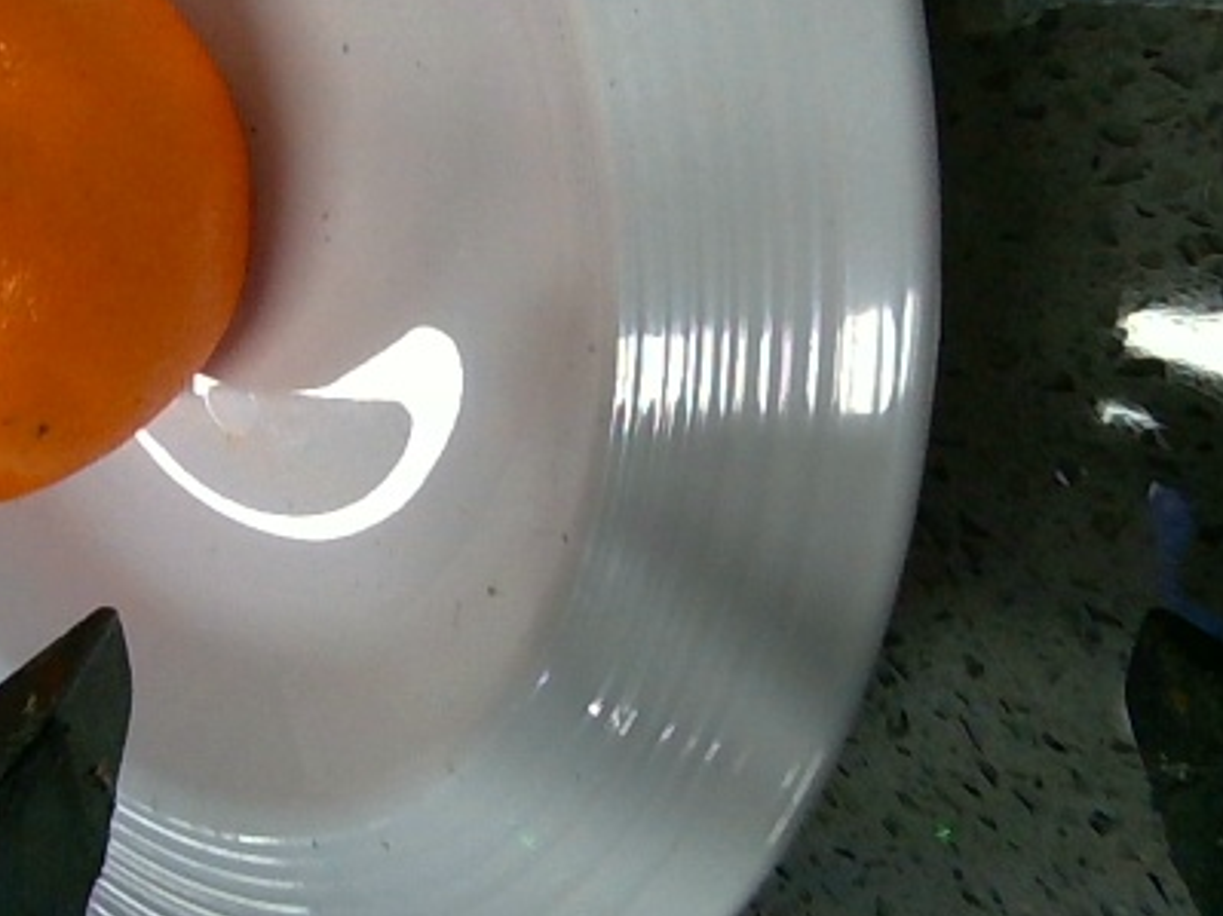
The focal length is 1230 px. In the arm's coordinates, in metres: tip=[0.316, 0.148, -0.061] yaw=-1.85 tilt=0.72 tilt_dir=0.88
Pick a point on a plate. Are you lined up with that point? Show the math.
Plate: at (749, 507)
Going straight down, the gripper lands at: (676, 593)
Error right in the picture ~ 0.006 m
Error up in the picture ~ 0.010 m
Picture right, in the arm's axes = (cos(yaw), sin(yaw)) = (cos(-1.85), sin(-1.85)) = (-0.276, -0.961)
Picture up, in the arm's axes = (-sin(yaw), cos(yaw)) = (0.961, -0.276)
Move = error right * picture right + error up * picture up = 0.006 * (-0.276, -0.961) + 0.010 * (0.961, -0.276) = (0.008, -0.009) m
Target = tip + move = (0.316, 0.148) + (0.008, -0.009) = (0.324, 0.139) m
Distance to move = sqrt(0.008**2 + (-0.009)**2) = 0.012 m
Lined up (within 0.02 m)? 0.012 < 0.02, so yes
